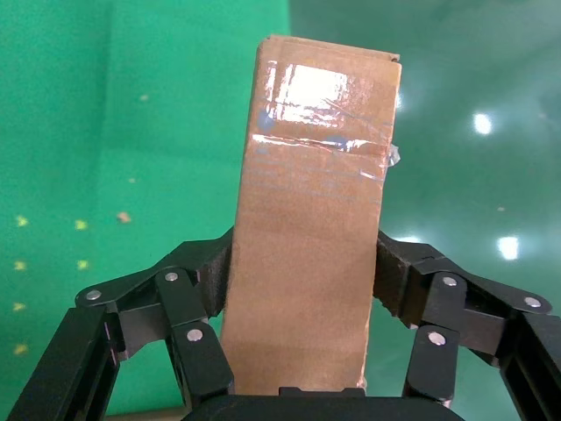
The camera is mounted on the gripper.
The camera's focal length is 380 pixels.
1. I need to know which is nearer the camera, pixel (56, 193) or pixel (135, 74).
pixel (56, 193)
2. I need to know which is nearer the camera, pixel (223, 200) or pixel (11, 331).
pixel (11, 331)
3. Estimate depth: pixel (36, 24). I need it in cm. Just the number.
53.0
